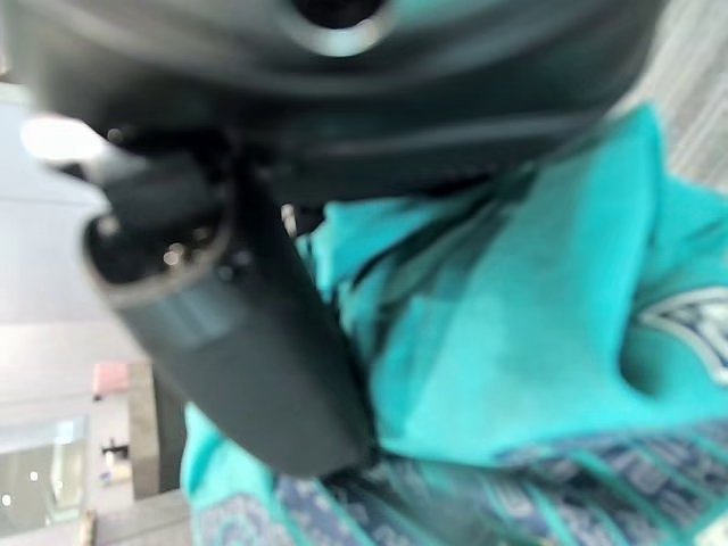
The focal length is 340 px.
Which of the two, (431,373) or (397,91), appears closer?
(397,91)

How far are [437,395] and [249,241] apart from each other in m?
0.052

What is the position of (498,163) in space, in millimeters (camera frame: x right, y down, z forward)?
(27, -24, 68)

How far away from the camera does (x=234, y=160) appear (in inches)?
2.37

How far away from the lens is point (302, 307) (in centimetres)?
6.8

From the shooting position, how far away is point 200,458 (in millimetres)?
104

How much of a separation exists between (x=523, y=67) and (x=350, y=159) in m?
0.030

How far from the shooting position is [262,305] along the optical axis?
6.2cm

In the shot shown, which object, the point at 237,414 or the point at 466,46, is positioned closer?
the point at 466,46

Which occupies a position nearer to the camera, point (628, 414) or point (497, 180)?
point (628, 414)

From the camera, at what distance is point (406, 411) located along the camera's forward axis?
0.081m

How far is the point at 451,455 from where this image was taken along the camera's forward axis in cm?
7.6

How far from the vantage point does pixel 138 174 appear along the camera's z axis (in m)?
0.054

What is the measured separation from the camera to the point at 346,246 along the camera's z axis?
9.6cm

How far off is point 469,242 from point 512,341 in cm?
2.6

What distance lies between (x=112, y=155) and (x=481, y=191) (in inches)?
3.06

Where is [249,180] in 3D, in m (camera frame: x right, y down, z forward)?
(-0.020, -0.019, 0.061)

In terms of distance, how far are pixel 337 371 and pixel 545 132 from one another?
0.062 meters

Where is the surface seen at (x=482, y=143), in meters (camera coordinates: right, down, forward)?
(0.022, -0.025, 0.062)

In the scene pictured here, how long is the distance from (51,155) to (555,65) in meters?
0.079

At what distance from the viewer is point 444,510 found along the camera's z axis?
0.083 m
